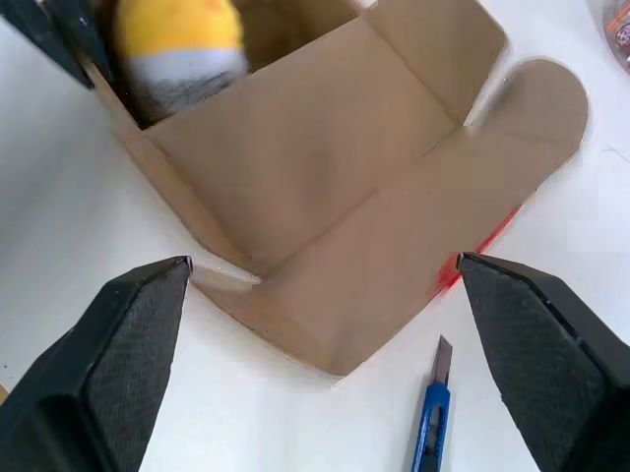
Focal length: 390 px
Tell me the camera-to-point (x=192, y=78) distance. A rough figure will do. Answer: approximately 8 inches
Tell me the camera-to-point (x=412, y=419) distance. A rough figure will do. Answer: approximately 8 inches
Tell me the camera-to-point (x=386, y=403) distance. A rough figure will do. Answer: approximately 8 inches
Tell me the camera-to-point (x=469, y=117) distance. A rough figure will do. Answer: approximately 10 inches
